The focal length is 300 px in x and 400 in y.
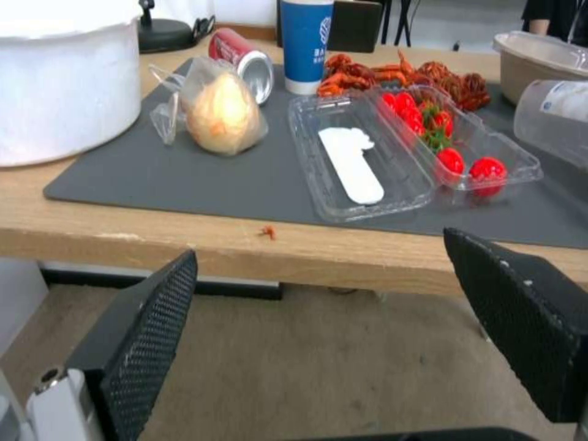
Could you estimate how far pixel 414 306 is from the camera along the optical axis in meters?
1.214

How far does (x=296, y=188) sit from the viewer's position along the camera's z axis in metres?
0.278

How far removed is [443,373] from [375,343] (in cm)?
23.4

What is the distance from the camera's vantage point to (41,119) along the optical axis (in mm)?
264

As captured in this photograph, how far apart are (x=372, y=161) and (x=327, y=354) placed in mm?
821

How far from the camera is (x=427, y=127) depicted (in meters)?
0.348

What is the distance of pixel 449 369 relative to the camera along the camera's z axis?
3.409ft

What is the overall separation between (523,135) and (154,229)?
1.395 feet

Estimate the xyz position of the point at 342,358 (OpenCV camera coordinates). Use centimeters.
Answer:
(17.2, 34.2, 103.3)

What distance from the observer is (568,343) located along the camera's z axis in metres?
0.067

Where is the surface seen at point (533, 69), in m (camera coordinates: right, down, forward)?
(0.338, -0.166, 0.418)

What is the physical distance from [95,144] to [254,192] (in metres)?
0.176

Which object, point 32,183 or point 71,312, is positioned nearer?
point 32,183

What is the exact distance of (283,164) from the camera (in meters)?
0.308

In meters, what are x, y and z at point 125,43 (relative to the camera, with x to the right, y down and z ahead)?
(-0.168, -0.138, 0.299)

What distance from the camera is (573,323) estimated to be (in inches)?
2.65

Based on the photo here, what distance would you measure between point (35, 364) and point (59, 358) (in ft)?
0.203

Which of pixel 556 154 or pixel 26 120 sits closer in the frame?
pixel 26 120

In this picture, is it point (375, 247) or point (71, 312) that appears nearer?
point (375, 247)

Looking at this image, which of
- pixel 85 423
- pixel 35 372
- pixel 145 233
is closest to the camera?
pixel 85 423

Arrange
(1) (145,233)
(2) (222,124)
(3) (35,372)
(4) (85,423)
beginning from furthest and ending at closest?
(3) (35,372) > (2) (222,124) > (1) (145,233) > (4) (85,423)

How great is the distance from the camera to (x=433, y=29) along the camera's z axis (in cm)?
273.5

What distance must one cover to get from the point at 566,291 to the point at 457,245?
0.036 m
